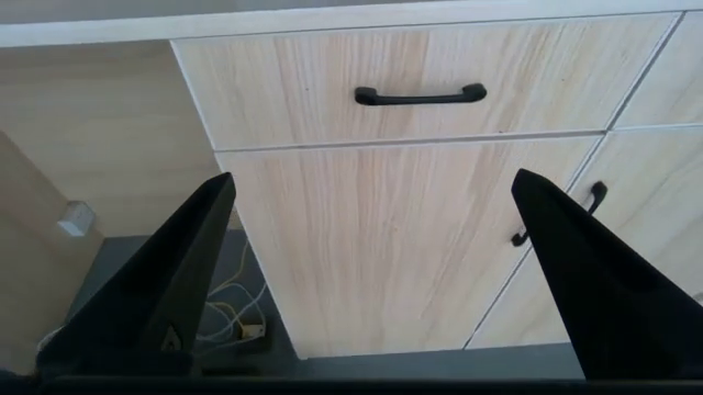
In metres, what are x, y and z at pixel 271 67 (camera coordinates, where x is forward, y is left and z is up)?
(0.324, 0.071, 0.117)

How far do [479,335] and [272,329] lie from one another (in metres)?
0.612

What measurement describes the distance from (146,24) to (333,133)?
0.194 m

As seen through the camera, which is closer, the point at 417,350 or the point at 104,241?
the point at 417,350

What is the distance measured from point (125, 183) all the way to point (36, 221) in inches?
9.91

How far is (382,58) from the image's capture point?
0.329 meters

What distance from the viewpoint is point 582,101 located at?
1.302 feet

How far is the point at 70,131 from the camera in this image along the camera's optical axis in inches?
38.11

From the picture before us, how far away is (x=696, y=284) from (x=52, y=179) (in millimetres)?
1850

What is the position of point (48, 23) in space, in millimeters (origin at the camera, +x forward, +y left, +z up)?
(293, 248, 142)

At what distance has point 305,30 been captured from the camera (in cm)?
30.1

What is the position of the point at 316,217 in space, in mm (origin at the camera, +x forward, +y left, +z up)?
(511, 48, -31)

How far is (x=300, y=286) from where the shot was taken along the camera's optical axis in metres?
0.676

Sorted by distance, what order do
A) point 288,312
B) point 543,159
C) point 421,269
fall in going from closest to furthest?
point 543,159 → point 421,269 → point 288,312

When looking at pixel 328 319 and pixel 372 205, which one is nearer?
pixel 372 205

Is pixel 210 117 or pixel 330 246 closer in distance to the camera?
pixel 210 117

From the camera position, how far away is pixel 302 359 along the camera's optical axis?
1.047m

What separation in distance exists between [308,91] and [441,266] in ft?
1.450

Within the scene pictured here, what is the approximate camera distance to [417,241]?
1.931ft

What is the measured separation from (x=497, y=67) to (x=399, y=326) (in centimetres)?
70.3

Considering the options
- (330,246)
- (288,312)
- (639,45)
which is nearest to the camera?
(639,45)

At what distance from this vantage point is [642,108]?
1.375 ft

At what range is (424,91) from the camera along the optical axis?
36.2cm
